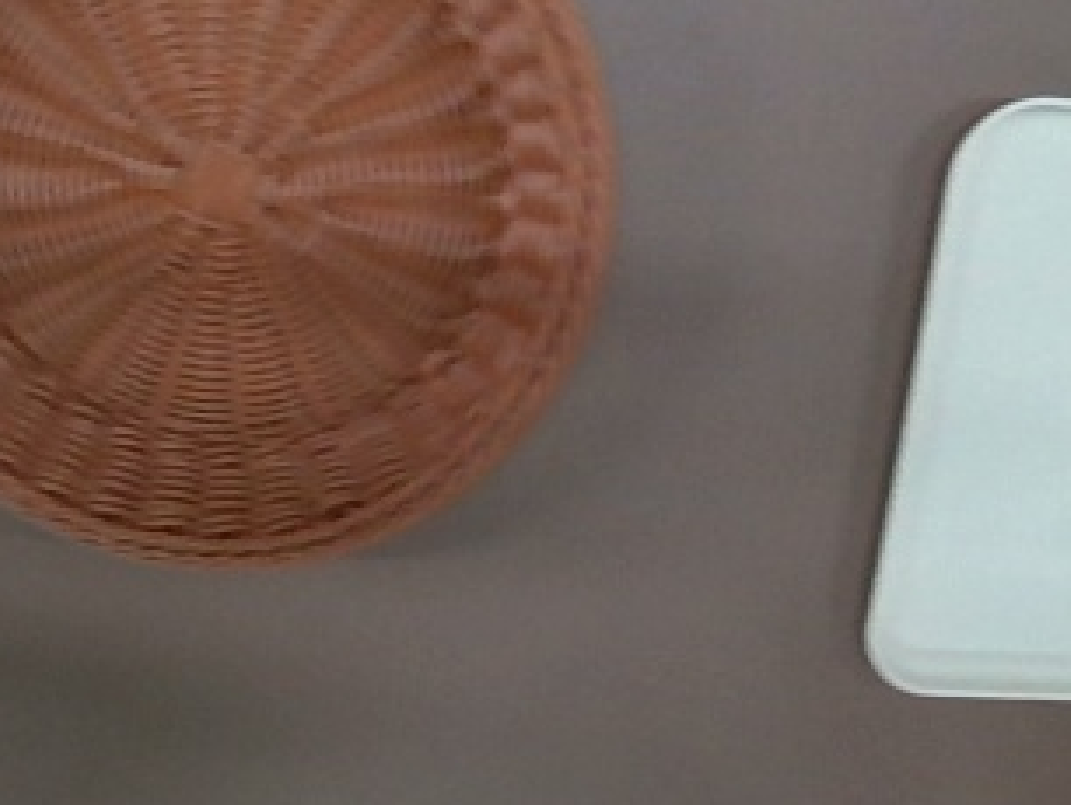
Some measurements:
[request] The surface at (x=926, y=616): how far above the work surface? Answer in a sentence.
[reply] Its height is 0.0 cm.
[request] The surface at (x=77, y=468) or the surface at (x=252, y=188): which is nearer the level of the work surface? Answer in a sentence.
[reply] The surface at (x=252, y=188) is lower.
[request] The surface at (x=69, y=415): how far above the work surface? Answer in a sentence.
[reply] Its height is 2.3 cm.
